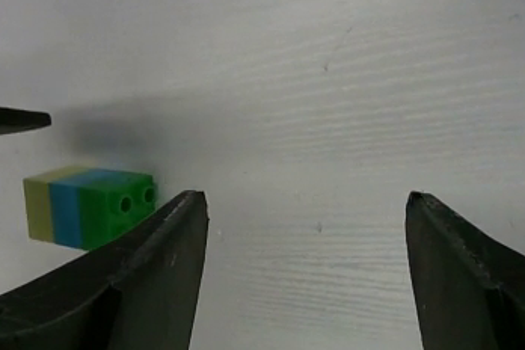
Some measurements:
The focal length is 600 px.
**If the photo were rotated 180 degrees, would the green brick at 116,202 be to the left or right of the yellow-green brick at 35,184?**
left

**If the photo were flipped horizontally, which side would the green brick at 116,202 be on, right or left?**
right

